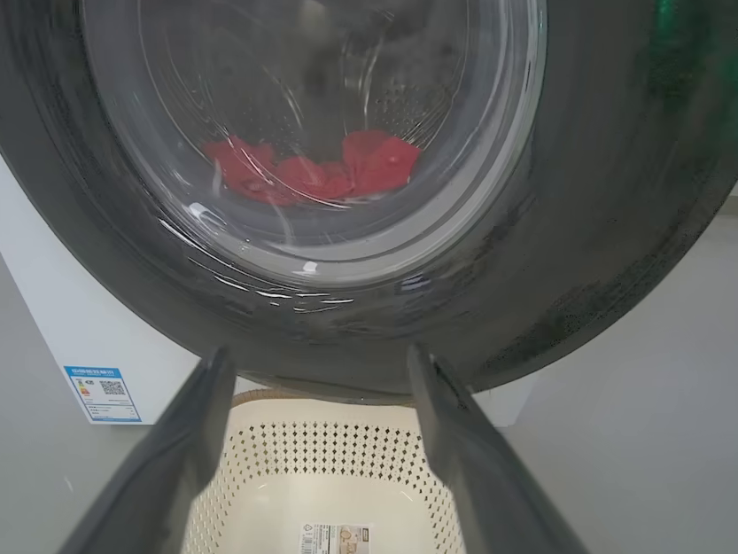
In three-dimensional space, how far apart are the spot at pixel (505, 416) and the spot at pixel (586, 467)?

13.8 centimetres

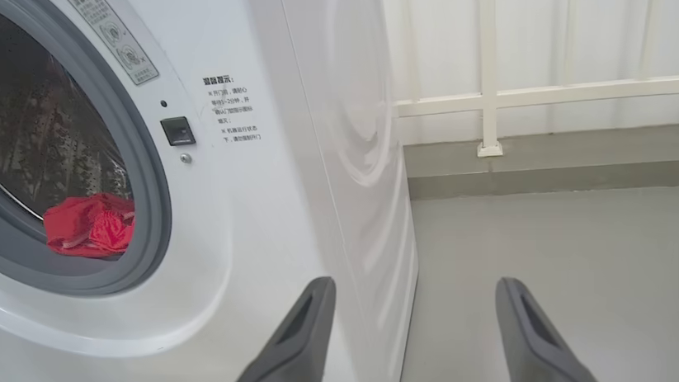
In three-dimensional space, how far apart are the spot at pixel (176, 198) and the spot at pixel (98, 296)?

20.7 centimetres

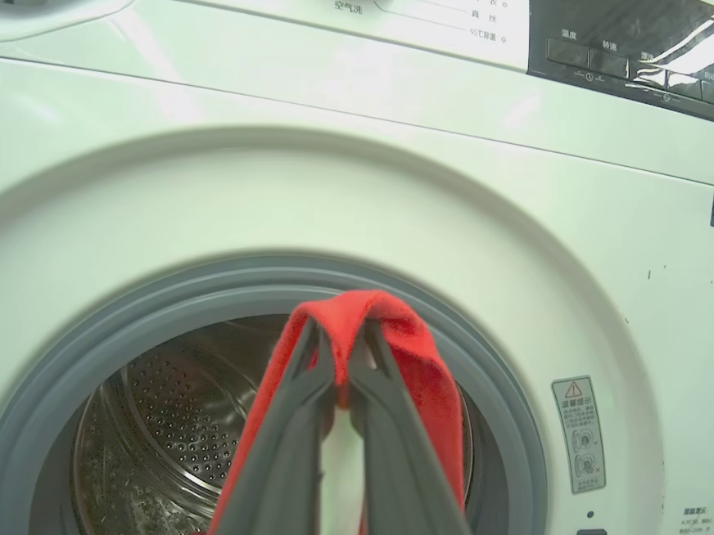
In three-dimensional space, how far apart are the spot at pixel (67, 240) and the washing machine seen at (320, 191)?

14.2 centimetres

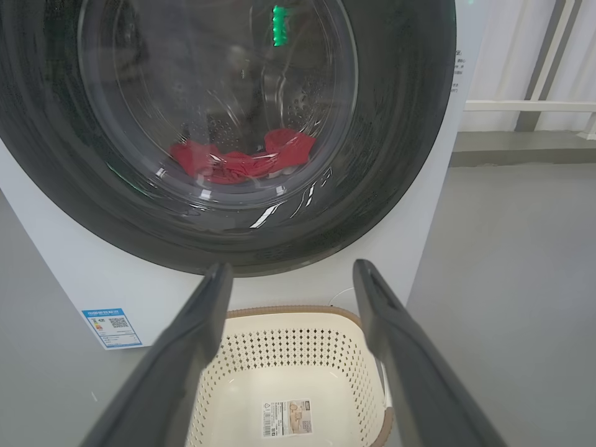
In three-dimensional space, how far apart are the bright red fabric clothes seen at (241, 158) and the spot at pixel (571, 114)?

177.6 centimetres

